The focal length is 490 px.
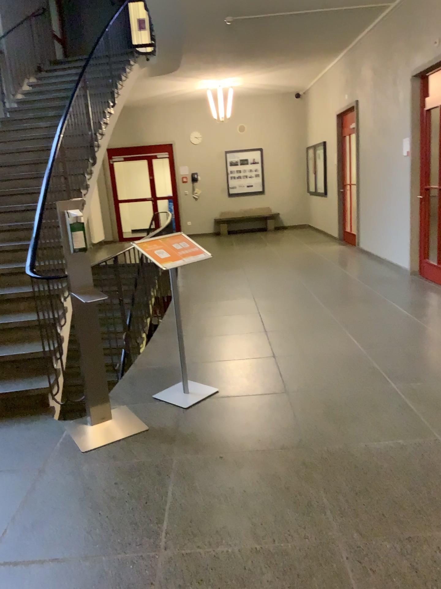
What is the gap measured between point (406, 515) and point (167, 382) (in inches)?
75.8

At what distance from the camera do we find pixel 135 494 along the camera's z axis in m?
2.26

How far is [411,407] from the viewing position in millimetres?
2871

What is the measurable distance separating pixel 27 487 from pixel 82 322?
2.92 feet

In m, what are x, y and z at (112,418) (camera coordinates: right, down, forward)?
(-0.65, 0.80, 3.00)

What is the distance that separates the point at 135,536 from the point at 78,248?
1535 mm

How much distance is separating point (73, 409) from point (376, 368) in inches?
82.6

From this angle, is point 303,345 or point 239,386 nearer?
point 239,386

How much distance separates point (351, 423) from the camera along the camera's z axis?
9.04 feet

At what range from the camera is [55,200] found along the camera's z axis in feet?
12.7

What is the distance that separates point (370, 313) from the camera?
4.78 meters

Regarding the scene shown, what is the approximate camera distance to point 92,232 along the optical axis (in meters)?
2.74

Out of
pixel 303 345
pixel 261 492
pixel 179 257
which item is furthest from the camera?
pixel 303 345

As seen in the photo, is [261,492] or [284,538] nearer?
[284,538]

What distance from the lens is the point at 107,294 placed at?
390cm

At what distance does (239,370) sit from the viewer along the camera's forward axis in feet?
12.0

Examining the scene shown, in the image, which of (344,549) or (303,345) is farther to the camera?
(303,345)

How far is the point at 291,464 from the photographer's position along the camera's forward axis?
2398 mm

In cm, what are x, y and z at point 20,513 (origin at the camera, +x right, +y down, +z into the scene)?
(-89, 101, 220)

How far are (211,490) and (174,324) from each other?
8.83 ft

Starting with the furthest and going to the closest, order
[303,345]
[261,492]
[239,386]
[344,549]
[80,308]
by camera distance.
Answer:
[303,345] > [239,386] > [80,308] > [261,492] > [344,549]

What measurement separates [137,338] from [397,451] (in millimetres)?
2294

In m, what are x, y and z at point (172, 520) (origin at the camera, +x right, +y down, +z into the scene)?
(-0.20, 0.98, 2.07)
